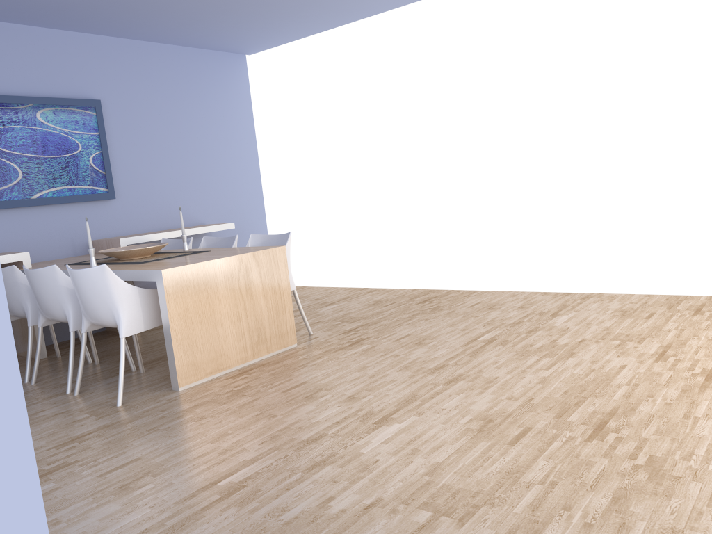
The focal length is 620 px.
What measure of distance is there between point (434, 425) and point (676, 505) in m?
1.03

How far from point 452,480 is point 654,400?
1114 millimetres

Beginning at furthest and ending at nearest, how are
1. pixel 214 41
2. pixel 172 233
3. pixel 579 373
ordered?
pixel 214 41, pixel 172 233, pixel 579 373

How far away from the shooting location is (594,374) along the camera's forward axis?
3.13m

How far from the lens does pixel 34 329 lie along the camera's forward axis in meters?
4.78

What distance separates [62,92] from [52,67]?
217 millimetres

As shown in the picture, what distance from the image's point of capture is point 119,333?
3.48 metres

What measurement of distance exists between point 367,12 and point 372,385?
3.99m

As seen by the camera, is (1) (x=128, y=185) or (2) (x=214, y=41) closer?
(1) (x=128, y=185)

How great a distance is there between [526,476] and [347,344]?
220 cm

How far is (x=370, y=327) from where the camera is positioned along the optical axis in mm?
4687

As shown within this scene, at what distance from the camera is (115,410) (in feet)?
11.0

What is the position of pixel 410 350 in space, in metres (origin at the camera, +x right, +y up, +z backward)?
(0.35, -0.53, -3.93)

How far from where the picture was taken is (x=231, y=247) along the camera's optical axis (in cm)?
488

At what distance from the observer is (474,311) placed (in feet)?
16.0

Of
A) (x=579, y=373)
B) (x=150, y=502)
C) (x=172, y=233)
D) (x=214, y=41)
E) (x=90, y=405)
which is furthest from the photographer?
(x=214, y=41)

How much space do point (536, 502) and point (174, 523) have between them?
3.97ft

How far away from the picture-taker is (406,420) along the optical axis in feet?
9.16

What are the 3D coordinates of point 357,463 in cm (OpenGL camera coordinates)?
(1, -77, -241)

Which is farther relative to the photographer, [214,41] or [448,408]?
[214,41]

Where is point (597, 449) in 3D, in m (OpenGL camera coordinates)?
(0.91, -0.68, -2.31)

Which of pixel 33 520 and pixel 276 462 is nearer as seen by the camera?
pixel 33 520

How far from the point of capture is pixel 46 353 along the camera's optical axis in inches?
196
